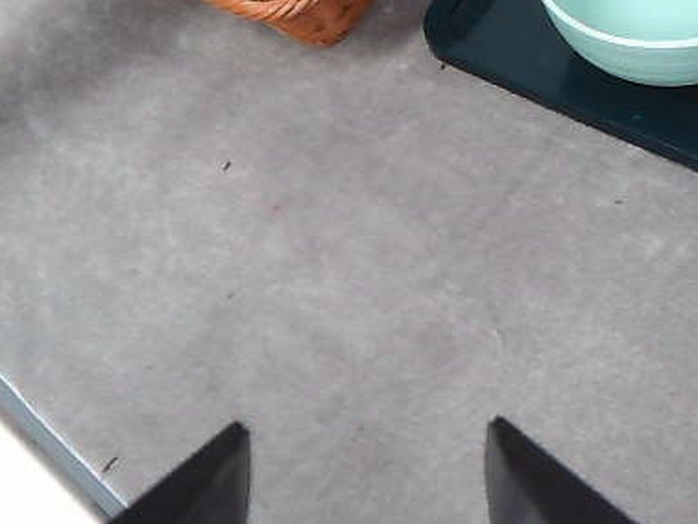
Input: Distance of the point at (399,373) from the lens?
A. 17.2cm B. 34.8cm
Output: B
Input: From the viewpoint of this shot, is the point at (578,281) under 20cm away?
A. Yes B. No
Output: B
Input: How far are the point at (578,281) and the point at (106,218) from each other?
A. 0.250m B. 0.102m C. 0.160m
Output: A
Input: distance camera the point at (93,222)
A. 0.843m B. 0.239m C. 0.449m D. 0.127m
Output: C
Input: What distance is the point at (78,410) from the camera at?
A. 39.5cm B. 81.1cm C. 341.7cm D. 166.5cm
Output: A
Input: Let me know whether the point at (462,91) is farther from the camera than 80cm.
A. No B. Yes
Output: A
